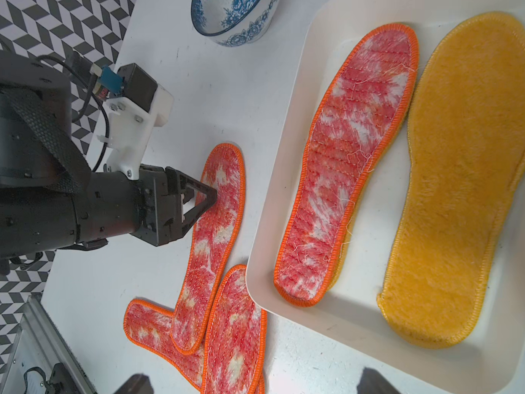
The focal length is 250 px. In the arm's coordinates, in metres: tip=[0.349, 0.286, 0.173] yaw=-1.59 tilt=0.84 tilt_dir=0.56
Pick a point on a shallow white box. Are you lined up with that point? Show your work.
Shallow white box: pixel (472, 370)
Where the gripper would land if it went straight down: (321, 334)
Gap right in the picture ≈ 0.093 m
Gap up in the picture ≈ -0.017 m
Picture right, in the arm's axes = (cos(yaw), sin(yaw)) = (cos(-1.59), sin(-1.59)) = (-0.019, -1.000)
Picture up, in the arm's axes = (-sin(yaw), cos(yaw)) = (1.000, -0.019)
Move = gap right * picture right + gap up * picture up = 0.093 * (-0.019, -1.000) + (-0.017) * (1.000, -0.019) = (-0.019, -0.093) m
New position = tip + move = (0.349, 0.286) + (-0.019, -0.093) = (0.330, 0.193) m
Distance to move = sqrt((-0.019)^2 + (-0.093)^2) = 0.095 m
Lined up (within 0.02 m)? 0.095 >= 0.02, so no
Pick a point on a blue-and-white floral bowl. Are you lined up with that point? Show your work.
Blue-and-white floral bowl: pixel (239, 22)
Where the gripper would land if it went straight down: (321, 334)
Gap right in the picture ≈ -0.064 m
Gap up in the picture ≈ 0.303 m
Picture right, in the arm's axes = (cos(yaw), sin(yaw)) = (cos(-1.59), sin(-1.59)) = (-0.019, -1.000)
Picture up, in the arm's axes = (-sin(yaw), cos(yaw)) = (1.000, -0.019)
Move = gap right * picture right + gap up * picture up = -0.064 * (-0.019, -1.000) + 0.303 * (1.000, -0.019) = (0.304, 0.058) m
New position = tip + move = (0.349, 0.286) + (0.304, 0.058) = (0.653, 0.344) m
Distance to move = sqrt(0.304^2 + 0.058^2) = 0.309 m
Lined up (within 0.02 m)? 0.309 >= 0.02, so no
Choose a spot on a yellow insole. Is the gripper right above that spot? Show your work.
Yellow insole: pixel (480, 100)
Where the gripper would land if it went straight down: (321, 334)
Gap right in the picture ≈ 0.121 m
Gap up in the picture ≈ 0.160 m
Picture right, in the arm's axes = (cos(yaw), sin(yaw)) = (cos(-1.59), sin(-1.59)) = (-0.019, -1.000)
Picture up, in the arm's axes = (-sin(yaw), cos(yaw)) = (1.000, -0.019)
Move = gap right * picture right + gap up * picture up = 0.121 * (-0.019, -1.000) + 0.160 * (1.000, -0.019) = (0.158, -0.124) m
New position = tip + move = (0.349, 0.286) + (0.158, -0.124) = (0.507, 0.162) m
Distance to move = sqrt(0.158^2 + (-0.124)^2) = 0.201 m
Lined up (within 0.02 m)? 0.201 >= 0.02, so no
